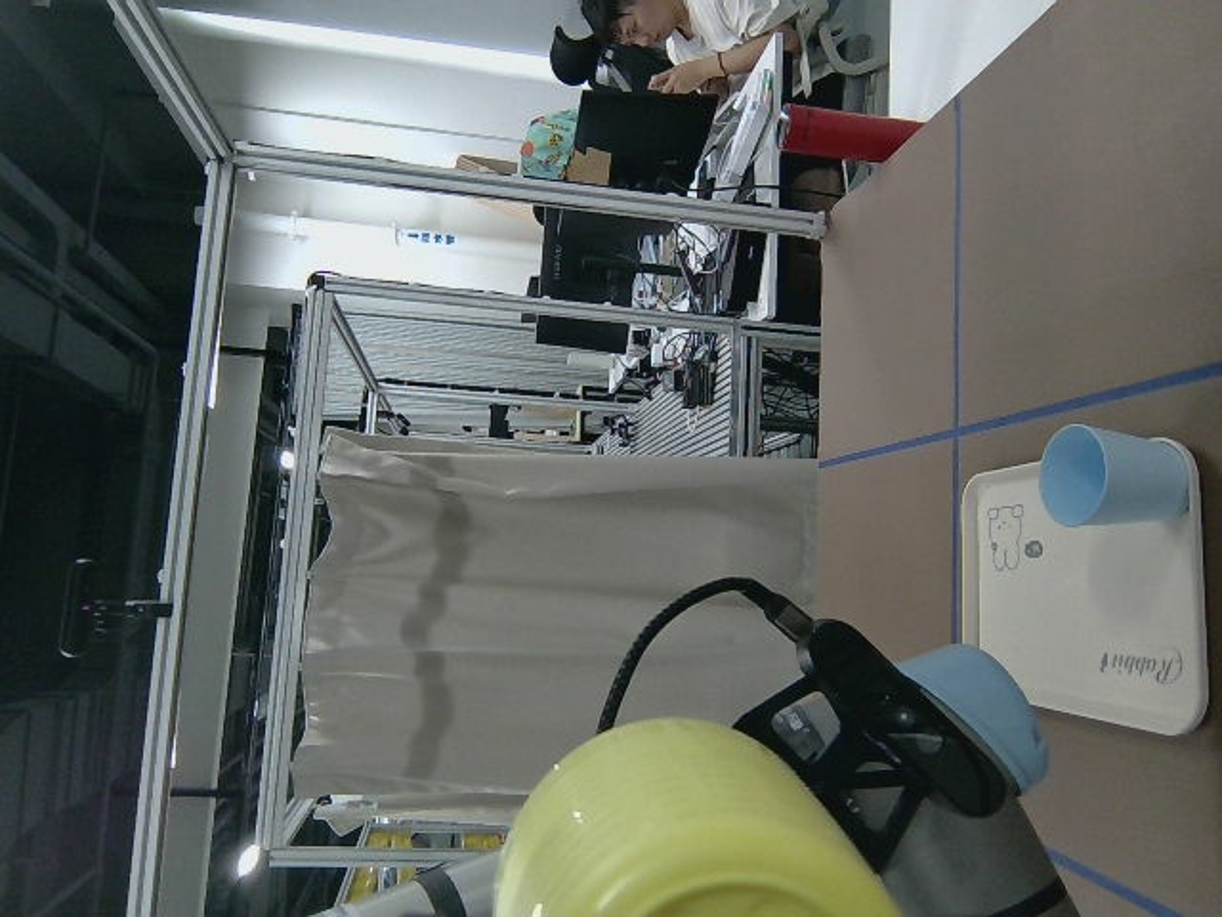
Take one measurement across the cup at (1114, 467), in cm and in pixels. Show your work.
Real size: about 6.5 cm
Endpoints: (1114, 432), (1114, 522)
Size in pixels = 522 - 432 = 90 px
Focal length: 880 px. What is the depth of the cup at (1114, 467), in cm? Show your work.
Depth = focal length * real size / size in pixels = 880 * 6.5 / 90 = 63.6 cm
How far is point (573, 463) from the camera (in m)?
1.885
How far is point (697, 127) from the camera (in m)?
2.131
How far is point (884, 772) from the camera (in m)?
0.351
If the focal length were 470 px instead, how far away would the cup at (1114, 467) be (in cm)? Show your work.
Depth = focal length * real size / size in pixels = 470 * 6.5 / 90 = 33.9 cm
